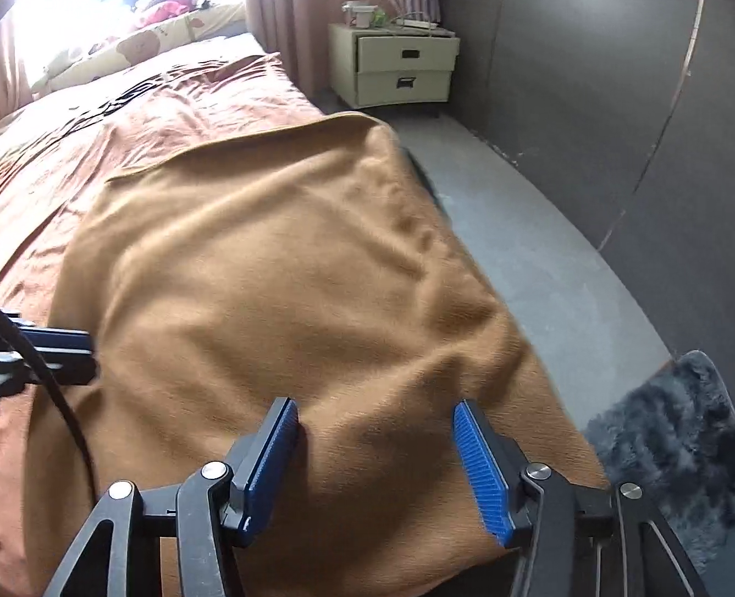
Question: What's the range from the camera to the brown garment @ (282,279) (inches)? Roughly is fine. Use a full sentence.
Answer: The brown garment @ (282,279) sits 6 inches from the camera.

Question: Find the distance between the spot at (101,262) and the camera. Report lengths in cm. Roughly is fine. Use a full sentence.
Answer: Seen from the camera, the spot at (101,262) lies at a depth of 18 centimetres.

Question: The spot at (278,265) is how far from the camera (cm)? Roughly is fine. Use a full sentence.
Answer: The range from the camera to the spot at (278,265) is 17 centimetres.

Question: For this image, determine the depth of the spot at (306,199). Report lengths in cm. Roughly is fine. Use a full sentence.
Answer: The spot at (306,199) lies at roughly 20 centimetres from the camera.

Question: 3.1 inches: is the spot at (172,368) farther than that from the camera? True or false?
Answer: true

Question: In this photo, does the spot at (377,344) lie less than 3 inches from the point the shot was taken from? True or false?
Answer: false

